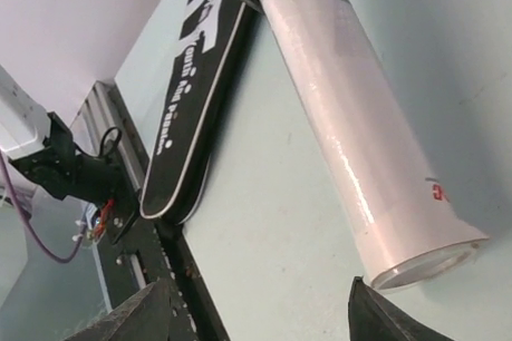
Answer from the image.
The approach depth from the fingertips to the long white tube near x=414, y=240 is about 0.089 m.
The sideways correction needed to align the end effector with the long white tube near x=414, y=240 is 0.087 m right.
